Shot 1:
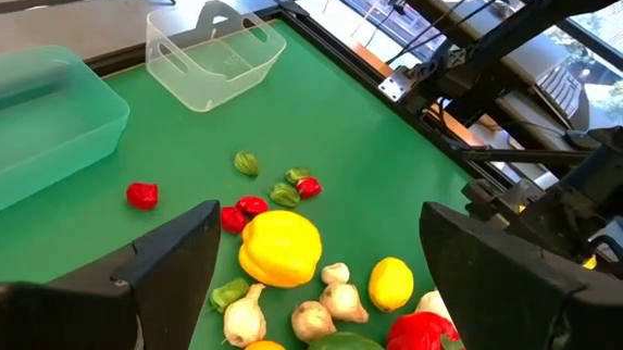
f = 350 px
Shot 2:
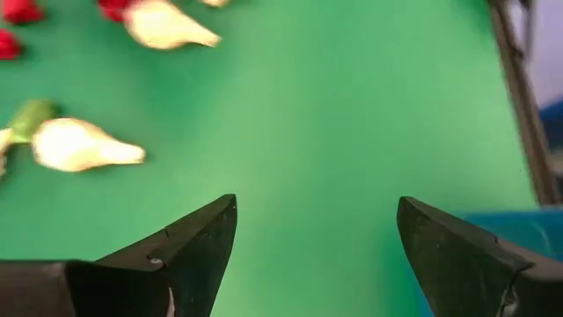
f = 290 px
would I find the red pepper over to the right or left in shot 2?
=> left
